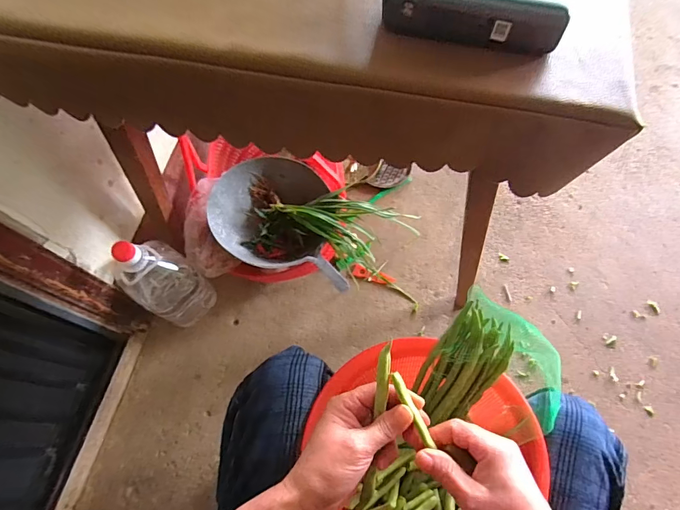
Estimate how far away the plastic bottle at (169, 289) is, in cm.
77.7
